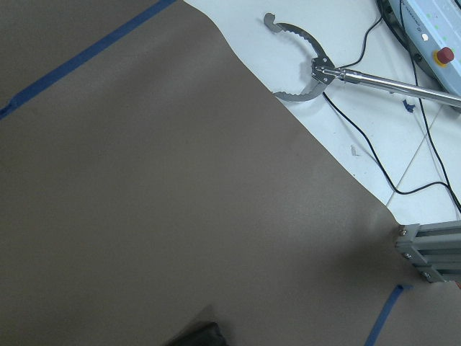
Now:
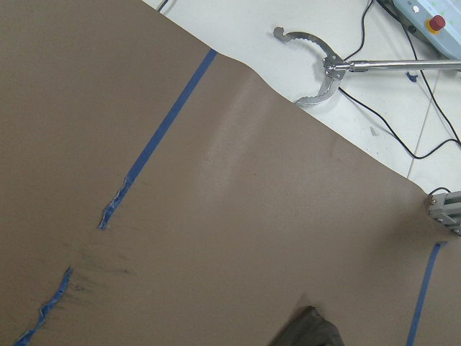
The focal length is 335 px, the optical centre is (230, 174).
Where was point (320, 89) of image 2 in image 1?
[303, 90]
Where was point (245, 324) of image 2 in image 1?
[117, 326]
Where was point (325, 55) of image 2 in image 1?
[315, 55]
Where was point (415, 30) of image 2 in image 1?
[420, 59]
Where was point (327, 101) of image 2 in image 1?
[307, 105]
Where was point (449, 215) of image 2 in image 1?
[419, 250]
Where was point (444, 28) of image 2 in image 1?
[452, 62]
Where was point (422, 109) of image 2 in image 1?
[414, 142]
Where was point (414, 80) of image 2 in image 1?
[410, 110]
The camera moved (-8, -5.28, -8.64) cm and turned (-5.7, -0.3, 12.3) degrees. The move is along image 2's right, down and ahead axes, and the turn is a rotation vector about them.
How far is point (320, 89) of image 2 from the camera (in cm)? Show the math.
Same point in image 1: (303, 90)
Lens distortion: small
Without the rotation = (303, 90) rotated by (5.7, 0.3, -12.3) degrees = (283, 39)
Parallax in y = 39 - 89 = -50 px
Pixels from centre = 39 - 174 = -135 px
Depth = (focal length × move down - pixels from centre × move ahead) / parallax = (335 × (-5.28) - (-135) × (-8.64)) / (-50) = (-1768.8 - 1166.4) / (-50) = -2935.2 / (-50) = 58.7 cm
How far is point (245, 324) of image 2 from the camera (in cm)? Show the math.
Same point in image 1: (117, 326)
Lens distortion: small
Without the rotation = (117, 326) rotated by (5.7, 0.3, -12.3) degrees = (154, 307)
Parallax in x = 154 - 245 = -91 px
Pixels from centre = 154 - 230 = -76 px
Depth = (focal length × move right - pixels from centre × move ahead) / parallax = (335 × (-8) - (-76) × (-8.64)) / (-91) = (-2680 - 656.64) / (-91) = -3336.64 / (-91) = 36.7 cm
